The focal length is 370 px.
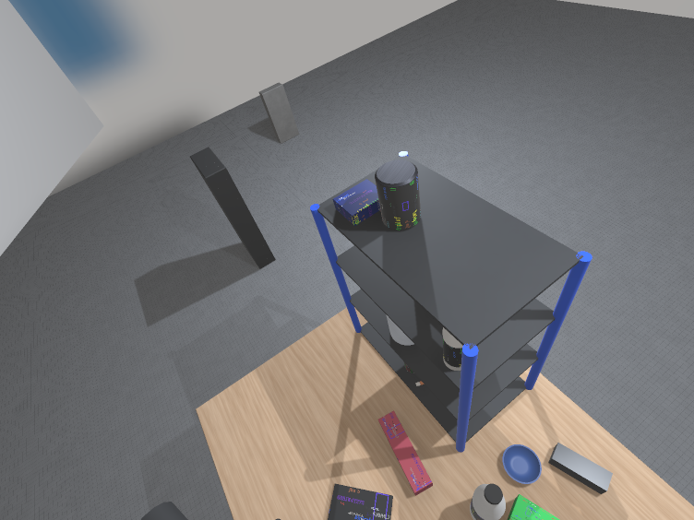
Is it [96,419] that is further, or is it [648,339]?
[96,419]

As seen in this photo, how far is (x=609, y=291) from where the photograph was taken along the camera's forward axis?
1841 mm

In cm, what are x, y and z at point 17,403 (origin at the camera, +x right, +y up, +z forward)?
(-191.7, -83.3, 214.1)

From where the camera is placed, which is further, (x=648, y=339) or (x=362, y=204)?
(x=648, y=339)

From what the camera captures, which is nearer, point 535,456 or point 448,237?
point 448,237

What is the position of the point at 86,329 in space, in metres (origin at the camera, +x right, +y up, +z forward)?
(-1.705, -0.454, 2.412)

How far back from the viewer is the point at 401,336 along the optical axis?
0.882 metres

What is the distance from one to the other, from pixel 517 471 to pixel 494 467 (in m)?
0.050

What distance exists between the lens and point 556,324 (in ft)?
2.327

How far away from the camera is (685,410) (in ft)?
4.761

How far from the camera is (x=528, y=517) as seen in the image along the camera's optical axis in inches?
29.14

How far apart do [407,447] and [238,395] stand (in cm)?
52.8

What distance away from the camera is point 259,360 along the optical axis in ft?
6.554

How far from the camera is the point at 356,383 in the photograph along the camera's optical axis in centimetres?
106.4

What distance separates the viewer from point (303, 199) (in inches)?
111.69

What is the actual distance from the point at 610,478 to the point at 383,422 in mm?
495

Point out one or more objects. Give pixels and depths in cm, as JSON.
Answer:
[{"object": "box", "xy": [358, 202], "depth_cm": 72.6}, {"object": "bowl", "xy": [521, 464], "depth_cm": 85.1}, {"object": "can", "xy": [399, 194], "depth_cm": 62.1}, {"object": "block", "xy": [580, 468], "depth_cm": 79.3}]

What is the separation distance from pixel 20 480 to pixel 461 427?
2279 mm
